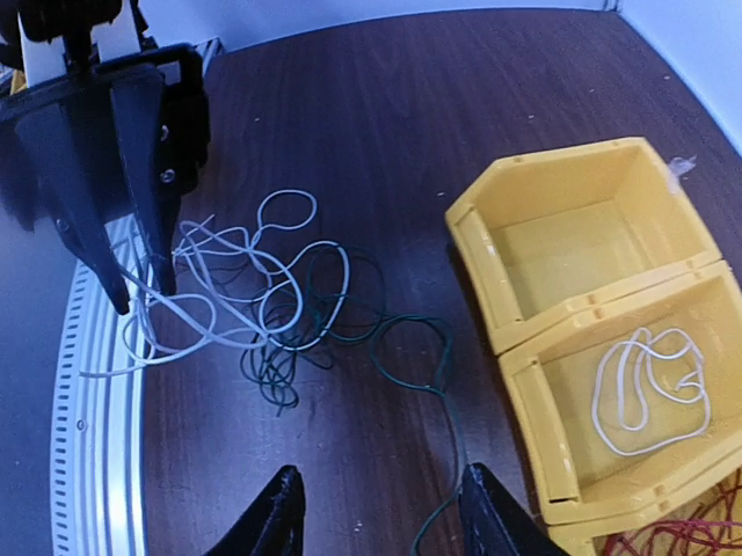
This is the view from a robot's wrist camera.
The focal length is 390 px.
> so is the yellow divided tray at pixel [562, 232] left of the tool tip or what
Nope.
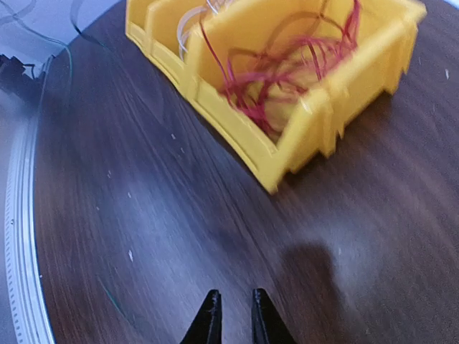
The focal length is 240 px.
> so is the yellow divided tray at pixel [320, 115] left of the tool tip or what
Nope.
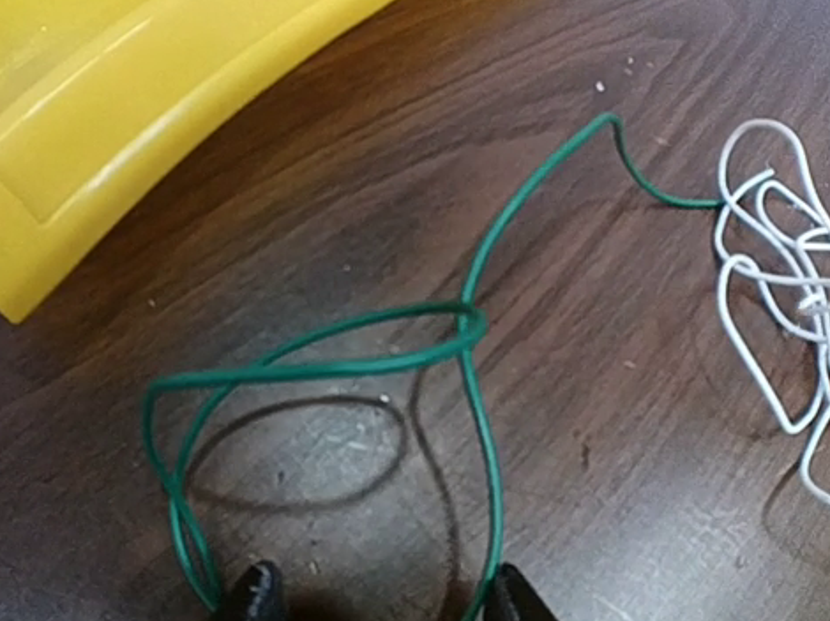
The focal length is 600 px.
> so is the yellow divided tray at pixel [34, 20] left of the tool tip or what
Yep.
